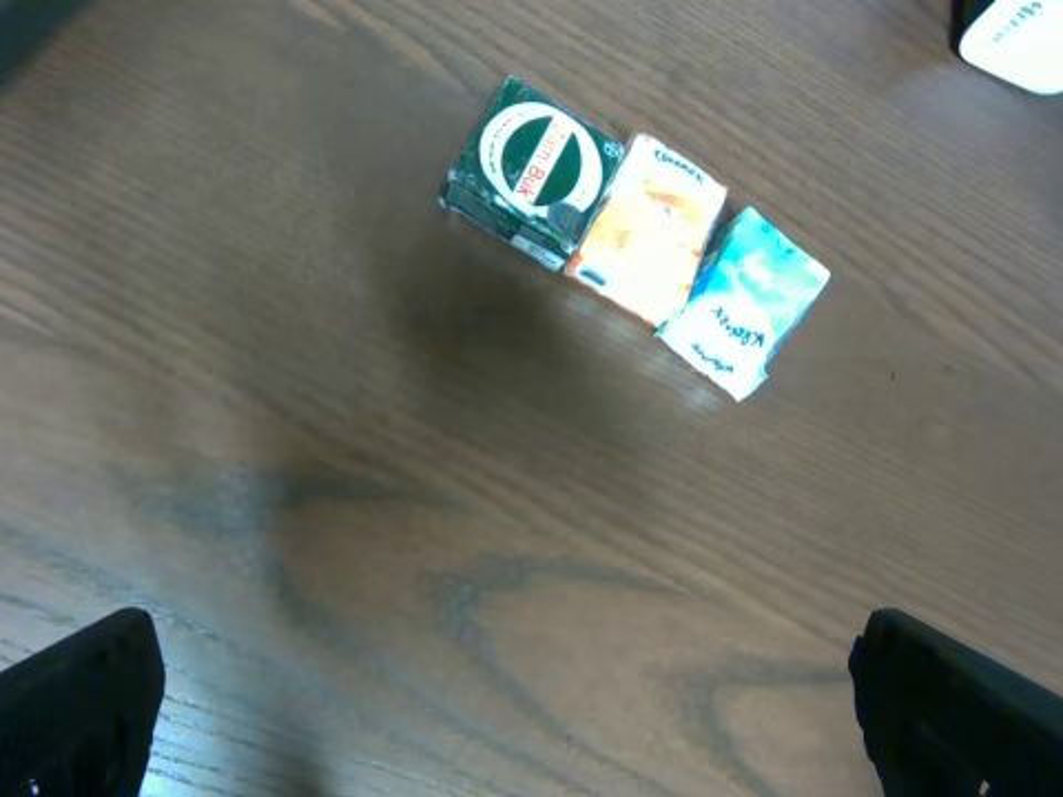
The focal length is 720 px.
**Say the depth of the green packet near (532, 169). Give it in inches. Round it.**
That's 12 inches.

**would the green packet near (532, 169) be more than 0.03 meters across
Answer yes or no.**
Yes

